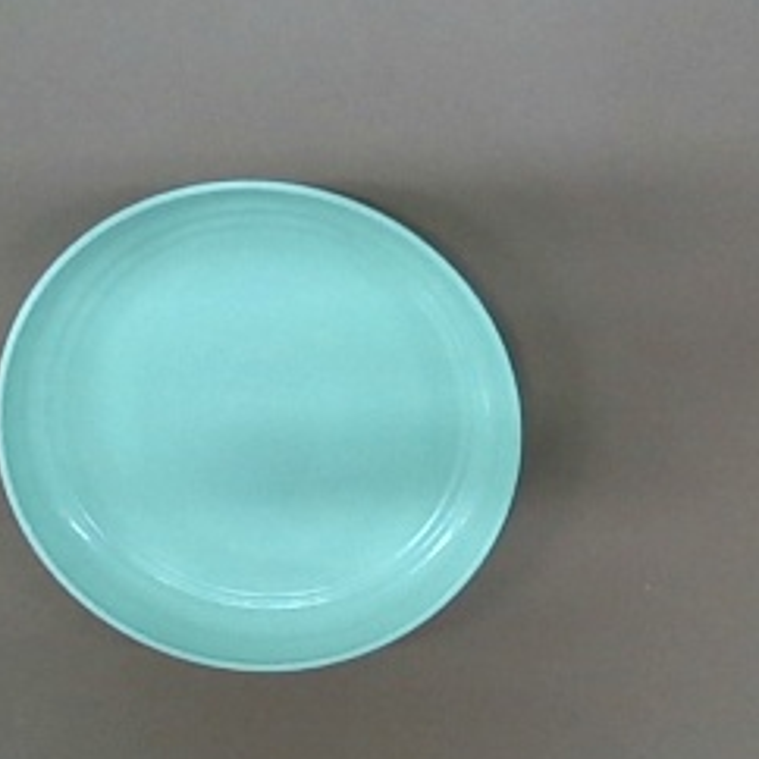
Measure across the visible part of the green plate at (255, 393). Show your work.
Real size ≈ 19.4 cm
Edge pixels: (257, 183), (257, 669)
Apparent size = 669 - 183 = 486 px
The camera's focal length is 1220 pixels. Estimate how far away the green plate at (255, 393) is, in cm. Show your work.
Depth = focal length × real size / apparent size = 1220 × 19.4 / 486 = 48.7 cm
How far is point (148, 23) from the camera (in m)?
0.44
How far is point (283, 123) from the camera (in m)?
0.45
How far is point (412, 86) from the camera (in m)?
0.45
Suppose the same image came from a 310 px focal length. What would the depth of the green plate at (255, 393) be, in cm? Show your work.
Depth = focal length × real size / apparent size = 310 × 19.4 / 486 = 12.4 cm
